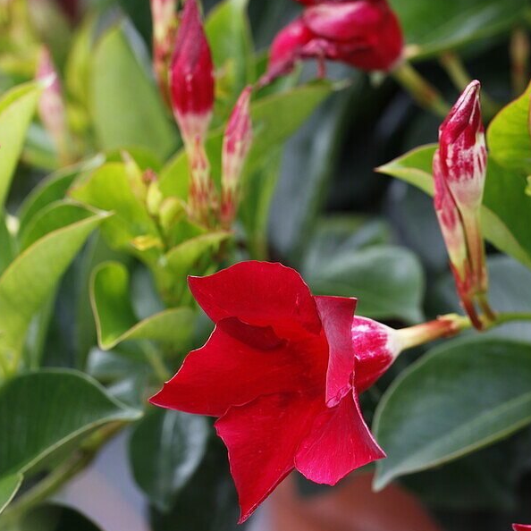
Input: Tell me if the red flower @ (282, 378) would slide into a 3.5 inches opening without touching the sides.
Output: Yes
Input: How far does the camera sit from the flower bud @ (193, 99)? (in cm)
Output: Roughly 40.7 centimeters from the viewpoint.
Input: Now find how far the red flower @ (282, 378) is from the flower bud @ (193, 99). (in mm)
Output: They're about 98 millimeters apart.
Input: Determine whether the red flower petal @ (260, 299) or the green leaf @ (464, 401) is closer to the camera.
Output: The red flower petal is closer to the camera.
